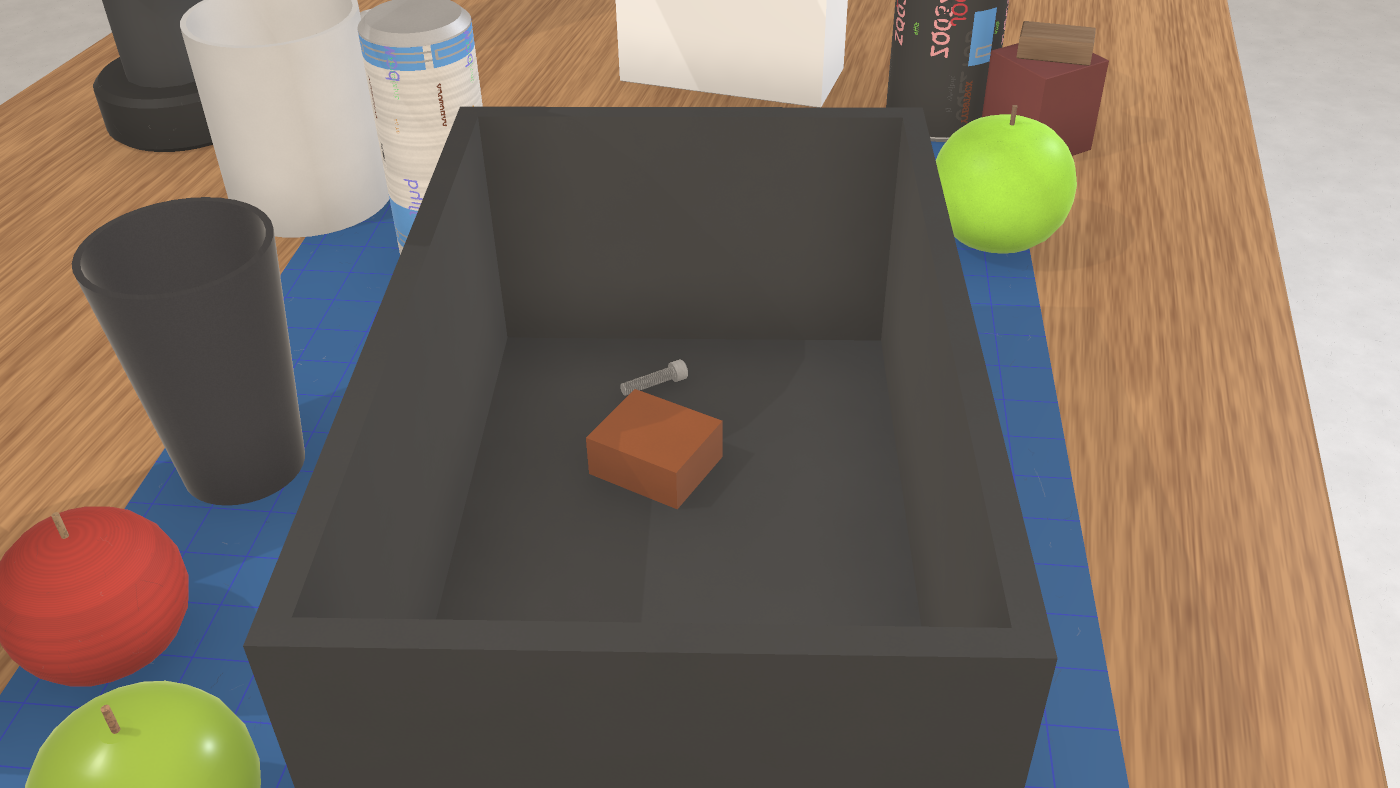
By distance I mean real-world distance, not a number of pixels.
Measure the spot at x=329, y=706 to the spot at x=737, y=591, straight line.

7.5 inches.

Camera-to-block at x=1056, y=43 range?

28.1 inches.

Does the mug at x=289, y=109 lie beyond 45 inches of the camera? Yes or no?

No.

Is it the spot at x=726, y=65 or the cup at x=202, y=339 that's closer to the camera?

The cup at x=202, y=339.

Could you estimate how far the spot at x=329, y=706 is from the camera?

12.8 inches.

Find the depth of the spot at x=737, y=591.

18.8 inches.

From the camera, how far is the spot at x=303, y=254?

26.6 inches.

